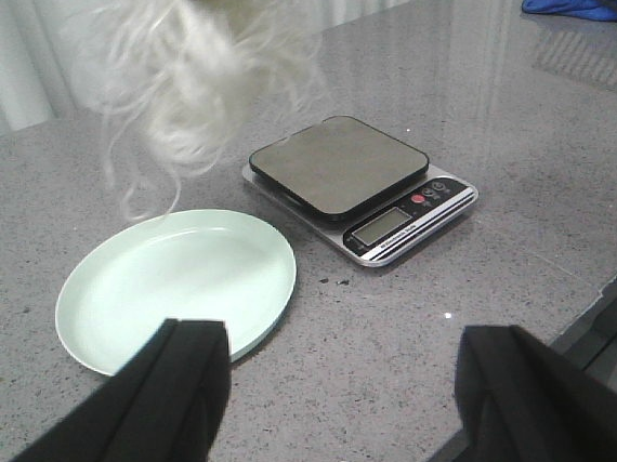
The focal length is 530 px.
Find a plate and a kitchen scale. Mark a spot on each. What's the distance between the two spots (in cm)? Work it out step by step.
Plate: pixel (196, 264), depth ~ 45.6 cm
Kitchen scale: pixel (362, 187), depth ~ 48.2 cm
Difference across the image ~ 15.8 cm
Depth difference = 48.2 - 45.6 = 2.6 cm
Total distance = sqrt(difference across the image**2 + depth difference**2) = sqrt(15.8**2 + 2.6**2) = 16.0 cm
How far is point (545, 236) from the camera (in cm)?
47.1
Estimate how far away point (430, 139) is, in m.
0.615
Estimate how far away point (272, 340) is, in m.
0.395
